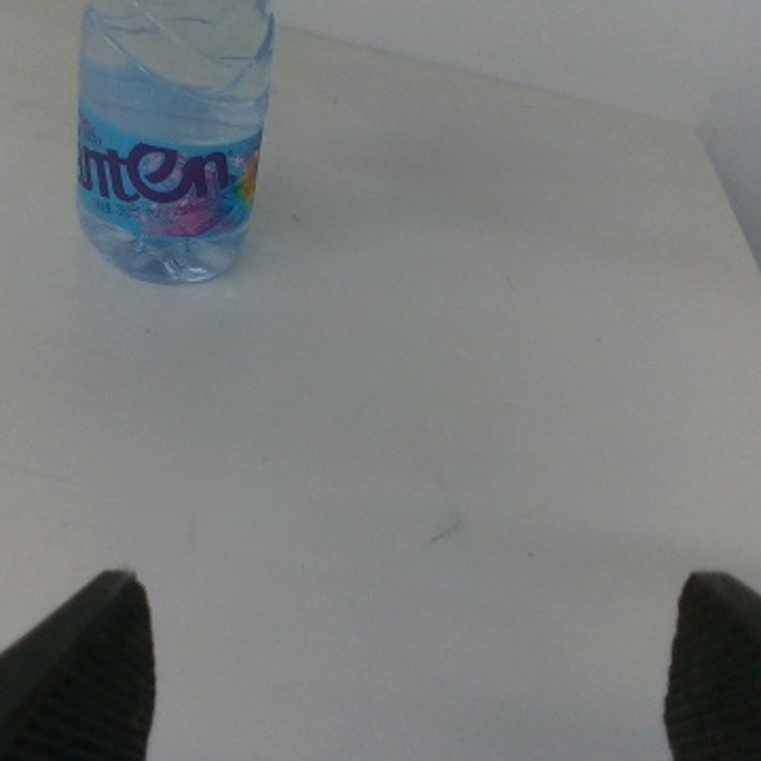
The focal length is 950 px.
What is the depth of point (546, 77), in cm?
59.9
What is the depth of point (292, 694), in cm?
25.2
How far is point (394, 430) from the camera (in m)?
0.336
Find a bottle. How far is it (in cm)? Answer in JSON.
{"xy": [178, 53], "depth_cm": 32.0}
